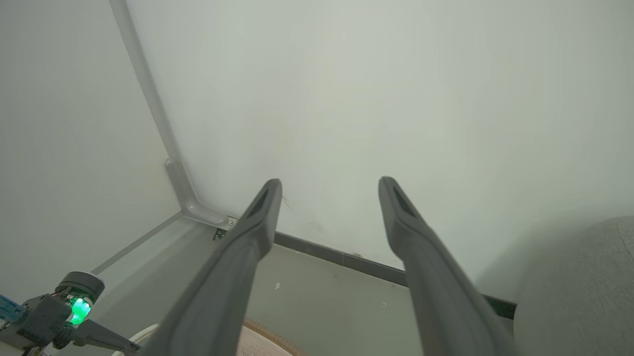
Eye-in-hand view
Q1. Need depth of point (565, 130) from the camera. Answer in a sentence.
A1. Along the camera's viewing axis, point (565, 130) is 0.292 m out.

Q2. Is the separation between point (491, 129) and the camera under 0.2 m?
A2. No.

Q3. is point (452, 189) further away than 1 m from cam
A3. No.

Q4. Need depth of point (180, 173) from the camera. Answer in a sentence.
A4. From the lens, point (180, 173) is about 0.679 m away.

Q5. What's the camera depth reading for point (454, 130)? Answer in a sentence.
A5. Point (454, 130) has a depth from the camera of 0.351 m.

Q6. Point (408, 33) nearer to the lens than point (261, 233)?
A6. No.

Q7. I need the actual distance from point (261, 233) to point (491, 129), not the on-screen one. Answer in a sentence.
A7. The Euclidean distance from point (261, 233) to point (491, 129) measures 0.364 m.

